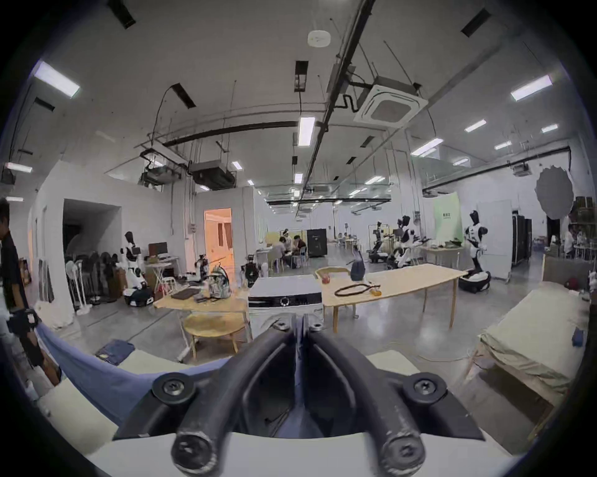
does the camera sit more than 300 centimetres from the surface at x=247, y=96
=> Yes
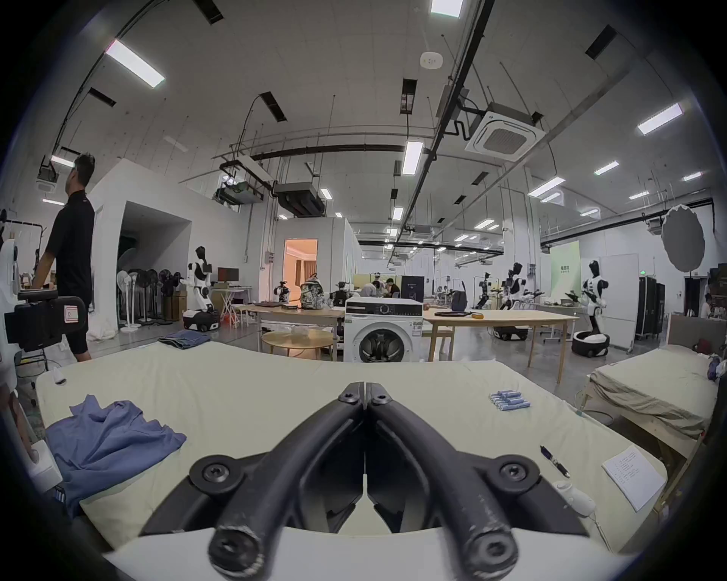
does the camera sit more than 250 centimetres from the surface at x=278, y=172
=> Yes
